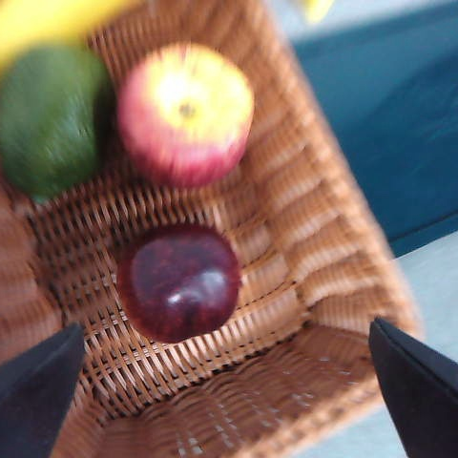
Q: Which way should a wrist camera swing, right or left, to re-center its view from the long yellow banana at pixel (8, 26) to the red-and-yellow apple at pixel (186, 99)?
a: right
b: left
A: a
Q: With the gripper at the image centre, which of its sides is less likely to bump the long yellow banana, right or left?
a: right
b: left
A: a
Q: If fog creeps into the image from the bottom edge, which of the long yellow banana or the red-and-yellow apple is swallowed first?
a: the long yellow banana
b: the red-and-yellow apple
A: b
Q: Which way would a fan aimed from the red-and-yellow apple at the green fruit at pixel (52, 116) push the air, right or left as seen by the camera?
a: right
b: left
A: b
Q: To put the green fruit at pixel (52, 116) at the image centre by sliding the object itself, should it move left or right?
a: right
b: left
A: a
